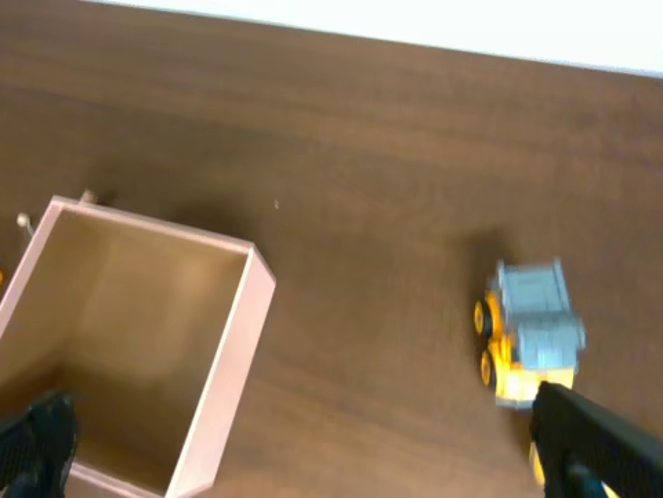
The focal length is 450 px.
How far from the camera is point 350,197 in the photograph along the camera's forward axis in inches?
18.14

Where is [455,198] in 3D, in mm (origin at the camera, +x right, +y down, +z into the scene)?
(121, -50, 454)

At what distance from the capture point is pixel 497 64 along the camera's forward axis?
0.508 m

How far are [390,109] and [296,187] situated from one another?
13.6 centimetres

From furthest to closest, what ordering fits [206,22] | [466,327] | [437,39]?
[206,22]
[437,39]
[466,327]

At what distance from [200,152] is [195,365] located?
232mm

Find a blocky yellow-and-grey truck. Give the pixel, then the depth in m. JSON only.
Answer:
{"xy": [533, 332], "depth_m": 0.329}

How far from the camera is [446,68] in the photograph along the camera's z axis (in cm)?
50.9

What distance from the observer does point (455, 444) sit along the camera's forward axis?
14.85 inches

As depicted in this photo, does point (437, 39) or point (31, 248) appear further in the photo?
point (437, 39)

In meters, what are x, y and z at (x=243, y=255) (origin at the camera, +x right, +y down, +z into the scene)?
(-0.071, 0.005, 0.358)

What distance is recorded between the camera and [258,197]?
18.38 inches

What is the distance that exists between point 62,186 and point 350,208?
0.329 metres

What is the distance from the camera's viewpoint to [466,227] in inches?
17.42

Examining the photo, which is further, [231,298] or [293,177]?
[293,177]

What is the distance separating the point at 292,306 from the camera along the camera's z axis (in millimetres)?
424

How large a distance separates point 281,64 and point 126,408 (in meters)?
0.409

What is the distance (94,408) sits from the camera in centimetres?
39.9
